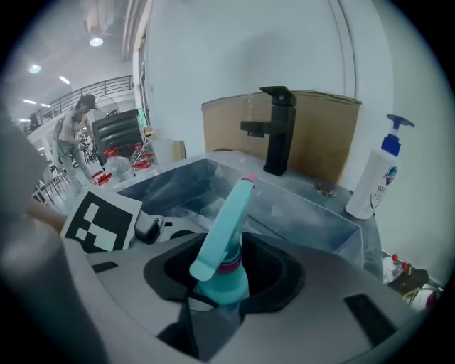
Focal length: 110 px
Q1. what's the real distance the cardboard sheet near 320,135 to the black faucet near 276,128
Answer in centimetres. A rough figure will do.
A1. About 17 cm, straight-line.

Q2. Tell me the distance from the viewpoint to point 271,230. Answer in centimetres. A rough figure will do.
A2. Point 271,230 sits about 26 cm away.

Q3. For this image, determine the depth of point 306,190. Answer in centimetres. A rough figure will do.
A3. About 19 cm from the camera.

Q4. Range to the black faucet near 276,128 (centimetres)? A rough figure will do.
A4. I'd say 15 cm.

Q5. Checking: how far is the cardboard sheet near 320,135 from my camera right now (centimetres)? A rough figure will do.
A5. Roughly 20 cm from the viewpoint.

